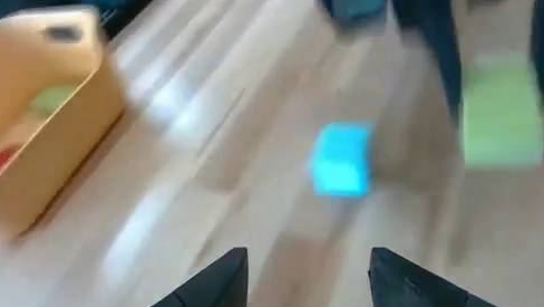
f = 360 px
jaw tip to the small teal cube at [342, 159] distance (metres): 0.108
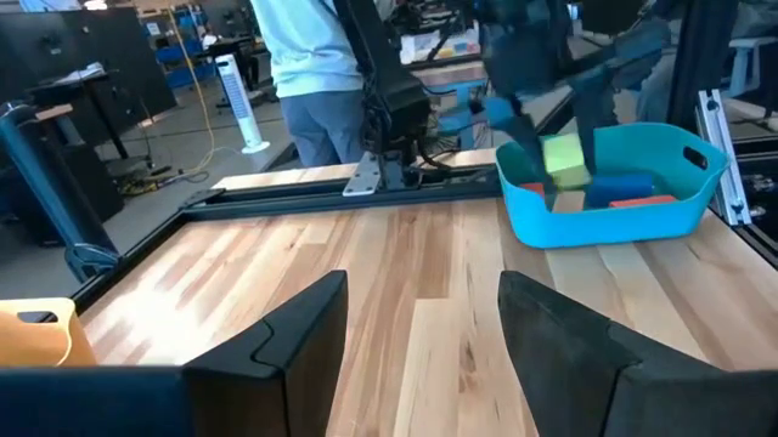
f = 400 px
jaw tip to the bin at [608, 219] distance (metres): 0.337
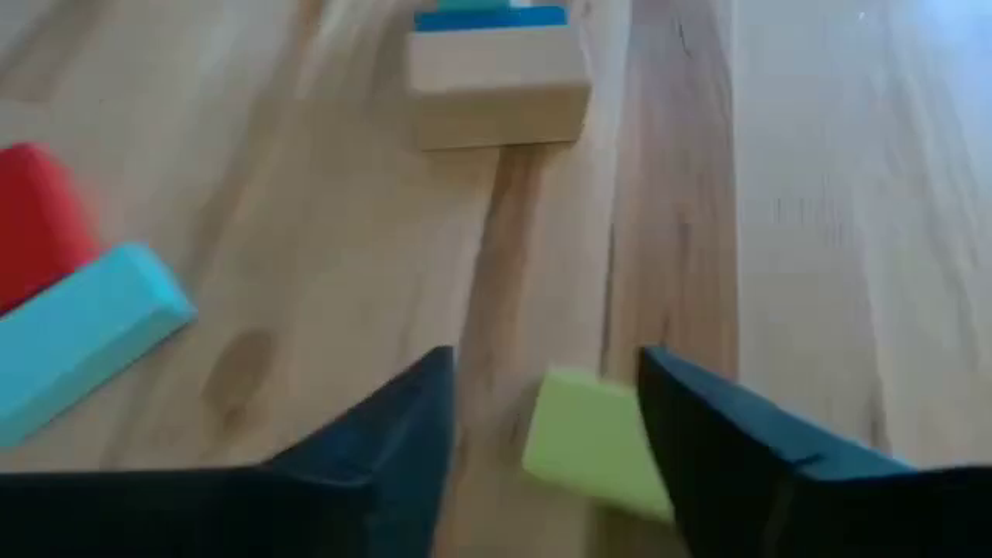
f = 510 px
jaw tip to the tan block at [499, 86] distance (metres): 0.101
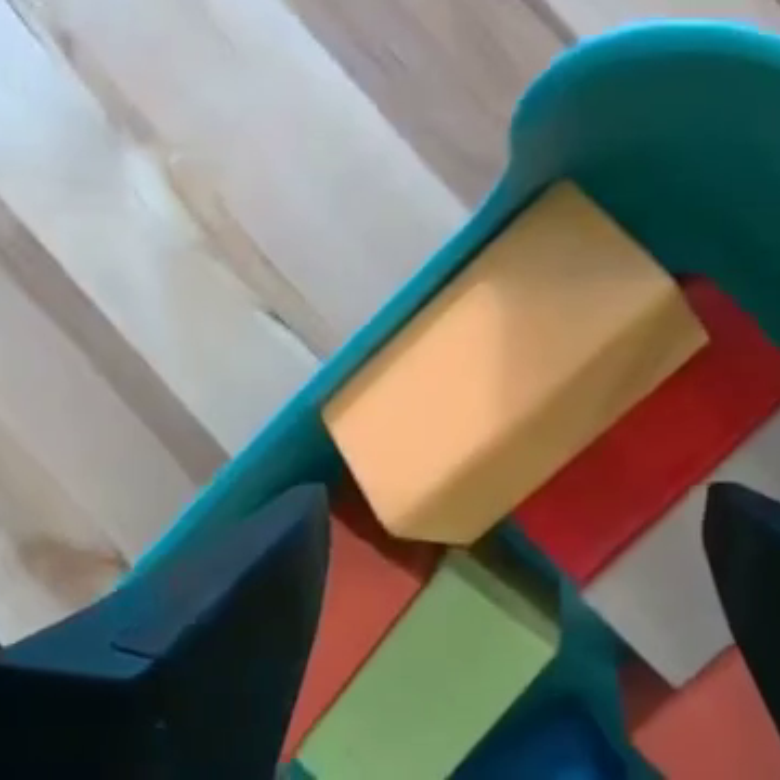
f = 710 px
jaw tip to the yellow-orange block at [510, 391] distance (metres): 0.024
